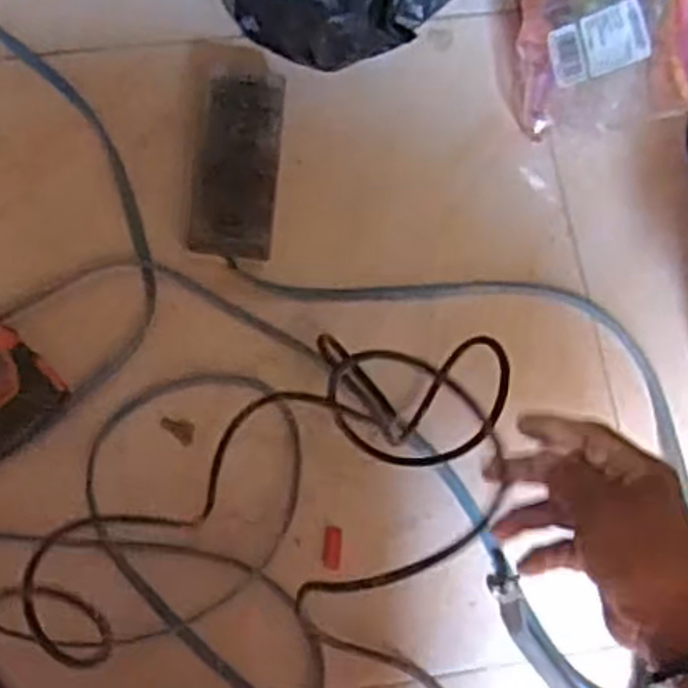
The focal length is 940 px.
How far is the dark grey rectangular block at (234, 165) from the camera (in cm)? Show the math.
Edges: (245, 70), (226, 261)
Physical size ~ 13.8 cm
Size in the image = sqrt((245 - 226)**2 + (261 - 70)**2) = 192 px
Depth = focal length * physical size / size in the image = 940 * 13.8 / 192 = 67.6 cm
